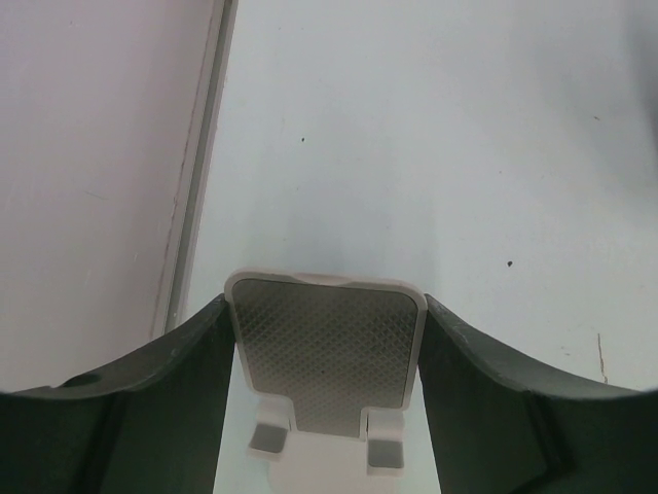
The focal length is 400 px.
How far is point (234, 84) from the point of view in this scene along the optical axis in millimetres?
303

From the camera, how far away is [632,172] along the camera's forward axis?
23.5 centimetres

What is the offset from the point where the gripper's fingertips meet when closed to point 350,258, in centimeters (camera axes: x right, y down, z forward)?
(1.3, -1.2, 10.1)

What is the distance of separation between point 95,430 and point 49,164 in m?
0.249

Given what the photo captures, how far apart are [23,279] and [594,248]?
336 millimetres

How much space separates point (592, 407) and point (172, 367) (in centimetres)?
8.0

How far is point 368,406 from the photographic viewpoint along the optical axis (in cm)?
14.7

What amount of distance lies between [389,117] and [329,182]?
0.201 feet

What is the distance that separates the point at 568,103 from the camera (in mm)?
254

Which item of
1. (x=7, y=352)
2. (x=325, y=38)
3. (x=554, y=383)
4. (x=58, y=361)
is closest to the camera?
(x=554, y=383)

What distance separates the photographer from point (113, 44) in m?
0.283

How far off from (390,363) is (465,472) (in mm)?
49

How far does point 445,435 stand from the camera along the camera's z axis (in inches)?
4.09

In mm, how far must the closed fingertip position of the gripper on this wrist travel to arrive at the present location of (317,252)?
107

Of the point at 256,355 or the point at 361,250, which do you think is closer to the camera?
the point at 256,355

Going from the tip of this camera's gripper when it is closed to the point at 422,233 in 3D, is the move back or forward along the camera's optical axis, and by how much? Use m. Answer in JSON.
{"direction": "forward", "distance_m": 0.098}

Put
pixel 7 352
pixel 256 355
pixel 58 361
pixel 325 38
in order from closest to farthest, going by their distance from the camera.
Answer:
1. pixel 256 355
2. pixel 7 352
3. pixel 58 361
4. pixel 325 38

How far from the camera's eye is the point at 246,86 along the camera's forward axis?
0.987 ft

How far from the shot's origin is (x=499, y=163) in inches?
9.89

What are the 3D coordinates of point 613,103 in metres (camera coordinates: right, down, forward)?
(0.176, -0.092, 0.249)

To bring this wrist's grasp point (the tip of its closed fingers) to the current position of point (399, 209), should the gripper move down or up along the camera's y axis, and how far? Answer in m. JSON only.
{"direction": "up", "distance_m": 0.043}

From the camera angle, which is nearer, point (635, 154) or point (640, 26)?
point (635, 154)

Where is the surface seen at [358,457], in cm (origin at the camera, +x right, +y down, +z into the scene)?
(1.4, 11.3, 21.8)

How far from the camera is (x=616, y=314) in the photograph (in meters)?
0.216

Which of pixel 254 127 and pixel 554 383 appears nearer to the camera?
pixel 554 383

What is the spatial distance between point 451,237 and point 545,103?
0.359ft

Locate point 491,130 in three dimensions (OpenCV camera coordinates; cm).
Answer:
(10.3, -7.8, 25.8)
